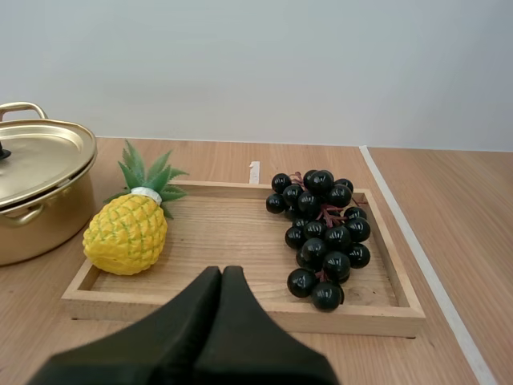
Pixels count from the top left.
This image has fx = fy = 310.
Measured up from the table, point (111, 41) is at 14.0 cm.
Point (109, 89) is 7.6 cm above the table.
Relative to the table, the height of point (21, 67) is 10.3 cm.
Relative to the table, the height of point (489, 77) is 11.1 cm.
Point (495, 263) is 0.0 cm above the table.
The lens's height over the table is 21.9 cm.
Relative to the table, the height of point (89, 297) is 2.3 cm.
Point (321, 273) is 3.2 cm above the table.
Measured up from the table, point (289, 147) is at 0.0 cm.
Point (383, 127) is 3.3 cm above the table.
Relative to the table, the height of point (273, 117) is 4.2 cm.
